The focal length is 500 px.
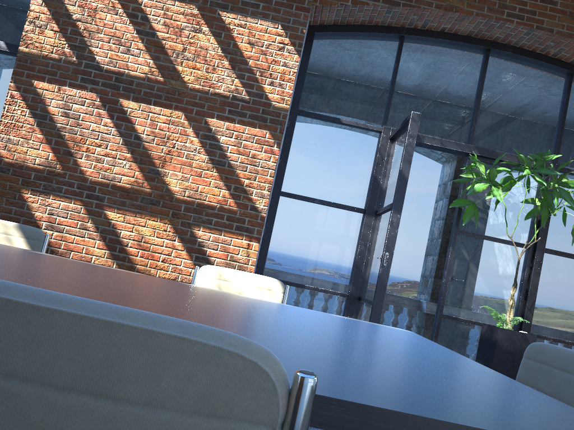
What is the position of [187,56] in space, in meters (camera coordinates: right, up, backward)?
(-0.88, 1.57, -4.39)

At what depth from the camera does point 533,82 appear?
496 centimetres

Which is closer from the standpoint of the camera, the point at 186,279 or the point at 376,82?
the point at 186,279

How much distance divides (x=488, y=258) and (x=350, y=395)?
4.44 meters

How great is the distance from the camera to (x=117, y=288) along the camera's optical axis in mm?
1638

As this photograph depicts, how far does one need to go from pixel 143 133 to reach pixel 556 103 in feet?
13.2

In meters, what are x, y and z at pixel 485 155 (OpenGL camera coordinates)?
(1.93, 0.77, -4.82)

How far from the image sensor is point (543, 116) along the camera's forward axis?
494 cm

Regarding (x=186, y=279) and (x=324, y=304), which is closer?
(x=186, y=279)

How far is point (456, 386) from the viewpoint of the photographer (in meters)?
1.12

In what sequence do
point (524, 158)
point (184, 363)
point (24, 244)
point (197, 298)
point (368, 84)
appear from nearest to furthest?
point (184, 363) < point (197, 298) < point (24, 244) < point (524, 158) < point (368, 84)

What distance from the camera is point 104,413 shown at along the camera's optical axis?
0.44m

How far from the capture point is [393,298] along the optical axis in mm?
8109

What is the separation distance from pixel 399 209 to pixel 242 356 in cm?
369

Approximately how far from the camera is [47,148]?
4.30m

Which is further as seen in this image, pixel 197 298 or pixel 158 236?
pixel 158 236

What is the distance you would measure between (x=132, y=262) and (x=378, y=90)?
9.36 ft

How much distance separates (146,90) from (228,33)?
89cm

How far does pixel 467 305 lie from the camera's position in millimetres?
4804

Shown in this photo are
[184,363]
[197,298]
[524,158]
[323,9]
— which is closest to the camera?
[184,363]

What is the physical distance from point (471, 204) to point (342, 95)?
63.8 inches

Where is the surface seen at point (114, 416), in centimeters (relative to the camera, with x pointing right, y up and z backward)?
(-15, -16, -44)

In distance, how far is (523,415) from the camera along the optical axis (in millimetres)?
955
